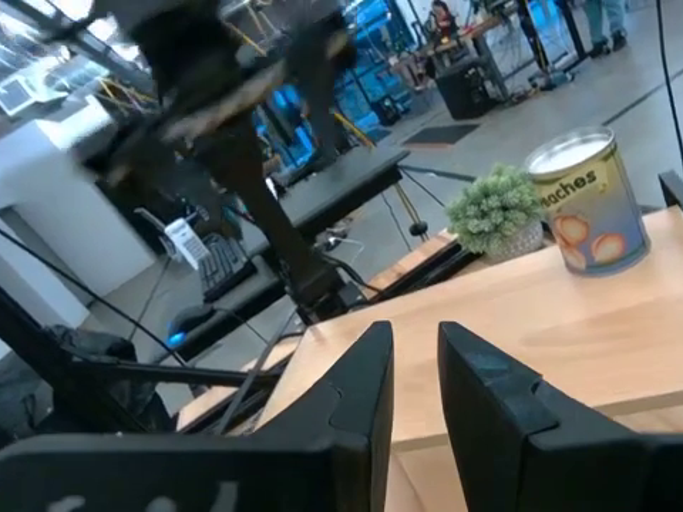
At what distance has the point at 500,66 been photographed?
461.9 cm

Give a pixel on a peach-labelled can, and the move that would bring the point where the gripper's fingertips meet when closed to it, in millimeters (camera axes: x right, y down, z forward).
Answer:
(586, 199), offset (161, -61, 217)

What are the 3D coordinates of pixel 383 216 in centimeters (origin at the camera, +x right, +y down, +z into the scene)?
(33.1, -30.0, 354.5)

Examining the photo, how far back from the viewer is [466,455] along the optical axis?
3.25 inches

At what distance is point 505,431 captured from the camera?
6.3 centimetres

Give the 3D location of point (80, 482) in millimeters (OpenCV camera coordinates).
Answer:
(-20, 18, 38)

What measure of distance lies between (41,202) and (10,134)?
2.276 ft

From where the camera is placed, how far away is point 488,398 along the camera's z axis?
0.069 metres

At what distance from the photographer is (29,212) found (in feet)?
16.204

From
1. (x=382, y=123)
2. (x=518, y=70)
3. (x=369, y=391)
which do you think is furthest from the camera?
(x=382, y=123)

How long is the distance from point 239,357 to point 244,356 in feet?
0.034

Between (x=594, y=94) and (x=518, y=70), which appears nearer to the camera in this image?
(x=594, y=94)

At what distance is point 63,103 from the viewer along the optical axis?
14.622 feet

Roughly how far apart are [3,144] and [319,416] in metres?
5.792

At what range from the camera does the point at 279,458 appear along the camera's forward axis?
3.6cm

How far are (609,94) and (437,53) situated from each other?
6.461 ft

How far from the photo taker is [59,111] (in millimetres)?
4463

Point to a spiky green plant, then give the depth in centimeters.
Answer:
[503, 206], 64.9 centimeters
